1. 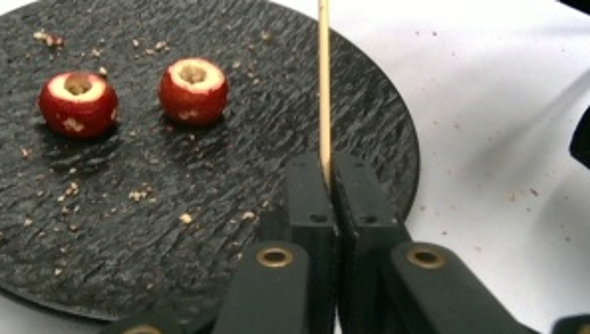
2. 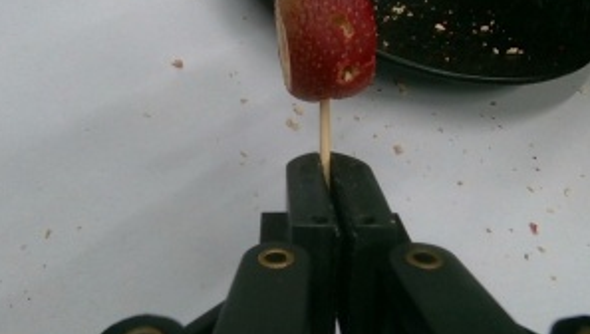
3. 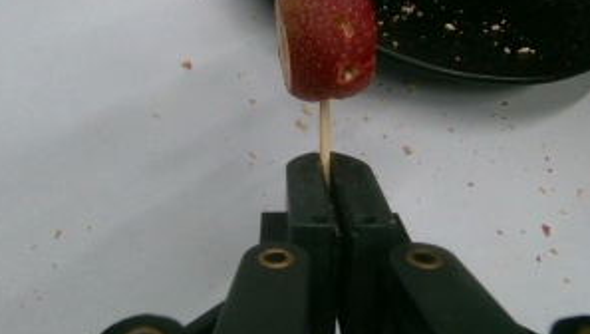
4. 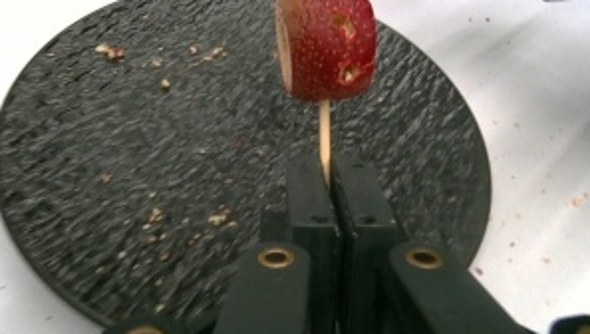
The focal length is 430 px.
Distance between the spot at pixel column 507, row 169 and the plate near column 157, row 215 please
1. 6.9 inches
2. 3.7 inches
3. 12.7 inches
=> 1
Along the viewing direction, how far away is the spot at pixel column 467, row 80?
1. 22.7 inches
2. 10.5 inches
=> 2
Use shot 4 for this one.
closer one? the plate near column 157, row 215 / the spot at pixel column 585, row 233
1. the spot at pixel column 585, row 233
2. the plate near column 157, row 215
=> 2
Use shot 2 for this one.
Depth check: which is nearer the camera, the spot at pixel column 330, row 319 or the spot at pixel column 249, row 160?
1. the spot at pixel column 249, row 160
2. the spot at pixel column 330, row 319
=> 2
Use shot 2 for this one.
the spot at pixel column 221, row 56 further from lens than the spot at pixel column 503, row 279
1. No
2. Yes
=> 2
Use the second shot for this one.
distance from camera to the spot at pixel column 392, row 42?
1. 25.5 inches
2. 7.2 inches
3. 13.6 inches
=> 2
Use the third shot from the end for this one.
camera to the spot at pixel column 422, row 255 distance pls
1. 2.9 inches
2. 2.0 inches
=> 1
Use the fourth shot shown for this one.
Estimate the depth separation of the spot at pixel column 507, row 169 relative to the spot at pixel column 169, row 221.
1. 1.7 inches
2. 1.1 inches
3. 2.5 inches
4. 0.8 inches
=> 3
